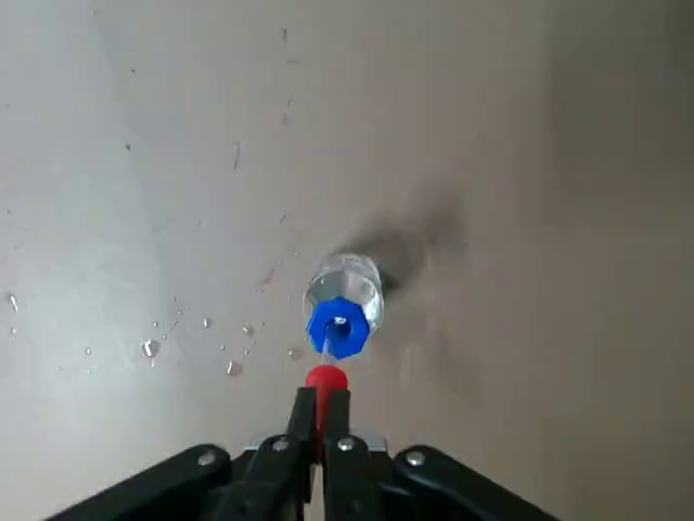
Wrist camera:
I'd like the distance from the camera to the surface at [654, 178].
I'd say 12.6 in.
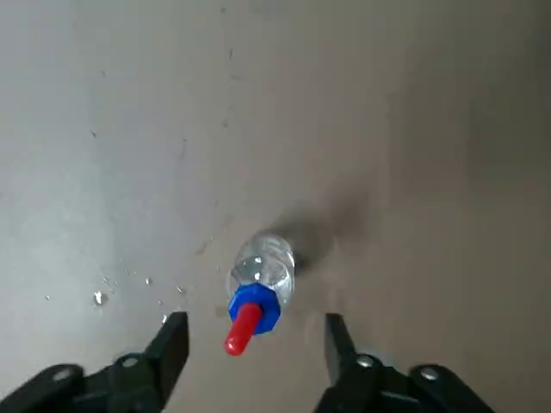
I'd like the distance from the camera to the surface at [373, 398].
I'd say 3.2 in.
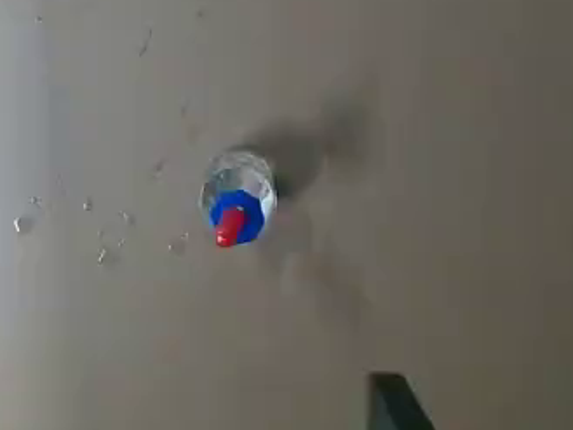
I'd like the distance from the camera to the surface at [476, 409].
I'd say 24.1 in.
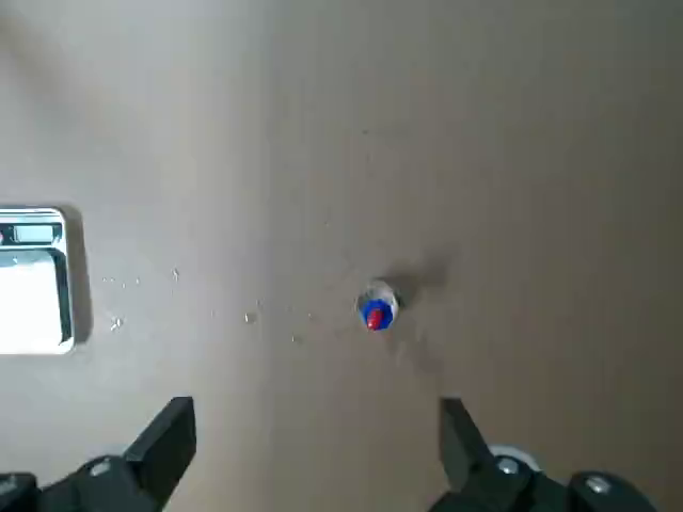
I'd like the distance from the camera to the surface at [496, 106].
I'd say 21.8 in.
